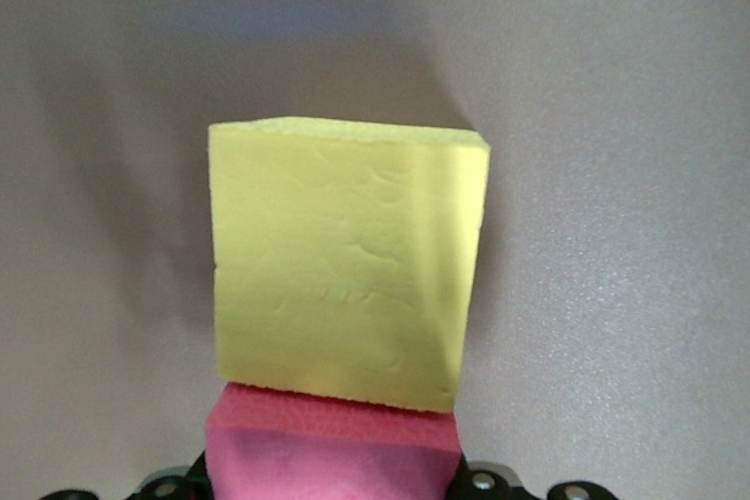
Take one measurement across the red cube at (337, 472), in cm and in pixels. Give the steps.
True size ~ 5.8 cm
Edges: (209, 472), (455, 472)
Size in the image = 455 - 209 = 246 px
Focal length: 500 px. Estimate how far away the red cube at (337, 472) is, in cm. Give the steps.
Distance from the camera = focal length * true size / size in the image = 500 * 5.8 / 246 = 11.8 cm
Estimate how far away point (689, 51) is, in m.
0.14
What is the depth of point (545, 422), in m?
0.18
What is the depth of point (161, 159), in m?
0.17
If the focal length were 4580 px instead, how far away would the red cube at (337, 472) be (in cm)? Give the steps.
Distance from the camera = focal length * true size / size in the image = 4580 * 5.8 / 246 = 108.0 cm
